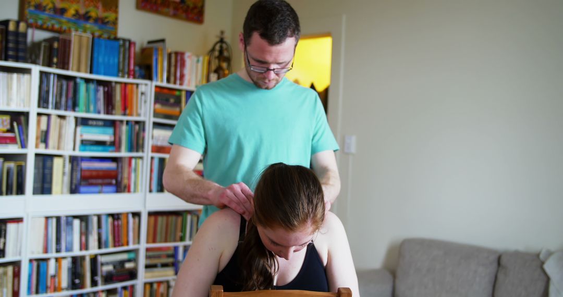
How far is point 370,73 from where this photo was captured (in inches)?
139

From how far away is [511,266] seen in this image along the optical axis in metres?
2.76

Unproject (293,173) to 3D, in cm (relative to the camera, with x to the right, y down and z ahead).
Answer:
(3, 7, 132)

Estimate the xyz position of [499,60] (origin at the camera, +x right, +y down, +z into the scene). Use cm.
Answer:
(130, -52, 299)

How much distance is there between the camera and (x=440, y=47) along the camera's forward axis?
323 centimetres

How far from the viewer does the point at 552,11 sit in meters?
2.81

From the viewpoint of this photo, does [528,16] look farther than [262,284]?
Yes

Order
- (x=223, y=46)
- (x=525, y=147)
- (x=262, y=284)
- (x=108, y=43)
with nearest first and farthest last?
(x=262, y=284), (x=525, y=147), (x=108, y=43), (x=223, y=46)

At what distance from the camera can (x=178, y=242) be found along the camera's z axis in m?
4.01

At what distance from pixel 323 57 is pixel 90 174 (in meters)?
2.49

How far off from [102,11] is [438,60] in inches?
96.1

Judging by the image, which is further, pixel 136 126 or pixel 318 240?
pixel 136 126

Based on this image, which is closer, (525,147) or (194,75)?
(525,147)

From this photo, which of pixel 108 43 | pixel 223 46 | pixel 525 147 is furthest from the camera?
pixel 223 46

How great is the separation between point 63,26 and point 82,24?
135 millimetres

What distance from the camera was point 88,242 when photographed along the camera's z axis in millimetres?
3557

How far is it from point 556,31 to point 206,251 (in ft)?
7.89

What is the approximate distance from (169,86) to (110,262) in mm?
1383

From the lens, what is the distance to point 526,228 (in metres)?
2.88

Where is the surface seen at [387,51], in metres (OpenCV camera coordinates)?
(0.73, -0.67, 3.47)

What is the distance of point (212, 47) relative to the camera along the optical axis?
4504mm

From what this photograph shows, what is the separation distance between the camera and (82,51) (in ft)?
11.3

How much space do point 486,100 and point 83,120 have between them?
270 centimetres
